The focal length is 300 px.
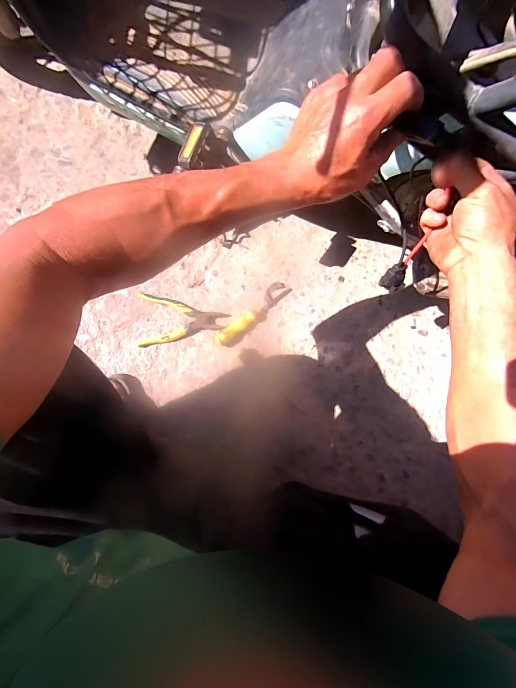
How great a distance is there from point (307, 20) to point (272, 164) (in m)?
0.27

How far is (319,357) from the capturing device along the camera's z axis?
678 mm

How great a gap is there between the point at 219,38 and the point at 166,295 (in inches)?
17.52

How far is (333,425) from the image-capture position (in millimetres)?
659

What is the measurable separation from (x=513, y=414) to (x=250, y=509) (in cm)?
52.3

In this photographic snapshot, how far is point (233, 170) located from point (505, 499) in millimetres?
373

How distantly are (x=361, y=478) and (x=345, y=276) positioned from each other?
1.487 ft

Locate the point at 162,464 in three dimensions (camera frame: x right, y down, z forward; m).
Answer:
(-0.201, 0.254, 0.626)

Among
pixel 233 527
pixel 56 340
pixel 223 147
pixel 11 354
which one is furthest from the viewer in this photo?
pixel 233 527

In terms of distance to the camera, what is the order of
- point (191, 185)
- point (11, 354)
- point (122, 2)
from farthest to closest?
point (122, 2)
point (191, 185)
point (11, 354)

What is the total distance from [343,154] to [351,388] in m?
0.51

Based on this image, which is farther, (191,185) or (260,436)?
(260,436)

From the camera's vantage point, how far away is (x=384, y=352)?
0.69m

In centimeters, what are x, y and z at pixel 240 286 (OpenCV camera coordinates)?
(-4.0, -13.1, 68.0)

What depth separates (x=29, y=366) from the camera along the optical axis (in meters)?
0.20

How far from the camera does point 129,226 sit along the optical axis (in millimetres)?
245

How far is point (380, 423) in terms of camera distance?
2.154ft

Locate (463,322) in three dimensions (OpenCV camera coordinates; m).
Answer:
(0.209, -0.022, 0.303)

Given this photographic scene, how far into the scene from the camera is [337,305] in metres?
0.69

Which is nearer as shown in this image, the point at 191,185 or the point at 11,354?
the point at 11,354

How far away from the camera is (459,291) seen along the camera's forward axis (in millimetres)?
308

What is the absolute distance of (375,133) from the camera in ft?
0.85

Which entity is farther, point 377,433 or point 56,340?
point 377,433
